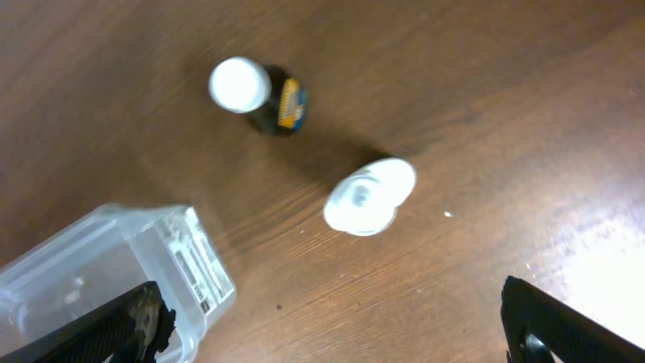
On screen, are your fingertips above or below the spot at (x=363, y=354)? above
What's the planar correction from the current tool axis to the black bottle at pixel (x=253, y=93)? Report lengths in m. left by 0.040 m, up by 0.038 m
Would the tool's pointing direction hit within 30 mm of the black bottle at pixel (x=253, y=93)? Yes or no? no
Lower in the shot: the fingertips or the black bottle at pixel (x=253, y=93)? the fingertips
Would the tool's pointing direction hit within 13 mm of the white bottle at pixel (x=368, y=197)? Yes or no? no
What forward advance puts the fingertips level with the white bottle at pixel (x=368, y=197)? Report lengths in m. approximately 0.078 m
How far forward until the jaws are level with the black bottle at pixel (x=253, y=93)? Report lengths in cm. approximately 12.6 cm
